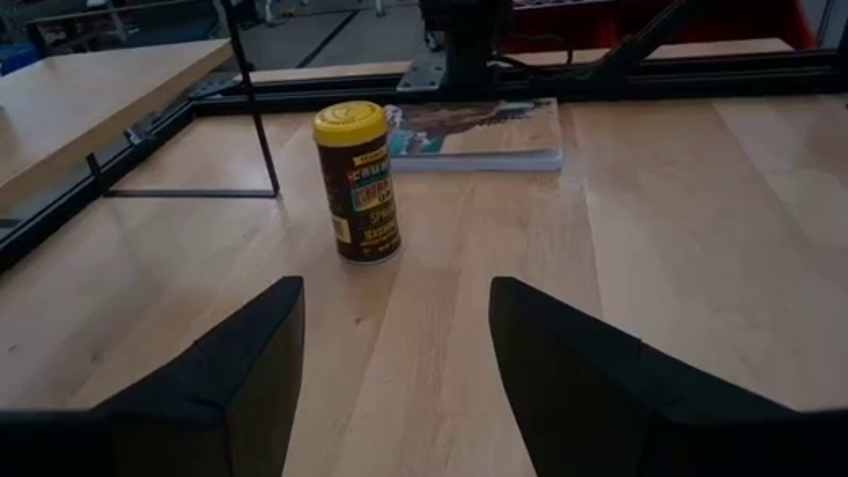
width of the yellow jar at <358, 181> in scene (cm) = 4.5
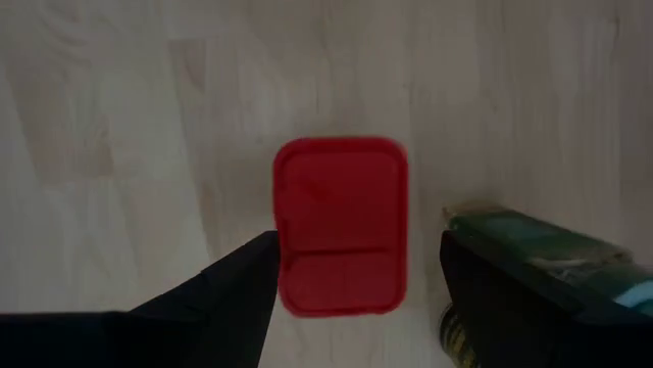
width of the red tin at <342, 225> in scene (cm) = 4.7
